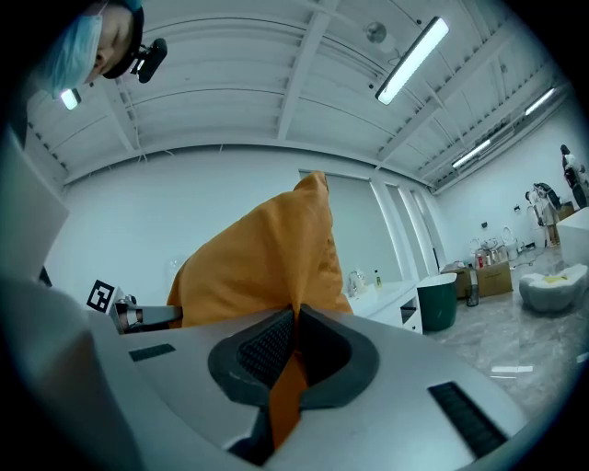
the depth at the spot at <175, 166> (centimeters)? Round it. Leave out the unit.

122

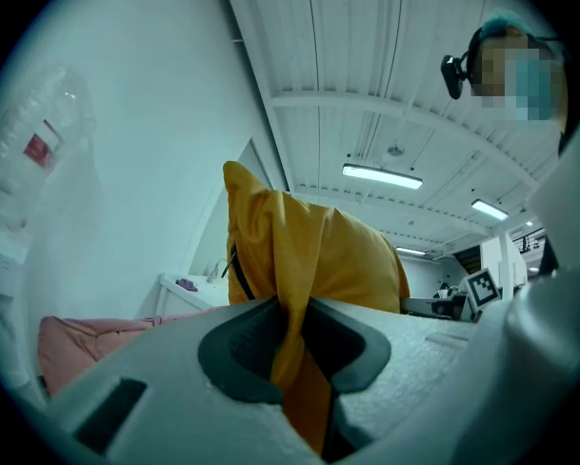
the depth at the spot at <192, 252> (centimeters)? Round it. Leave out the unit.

105

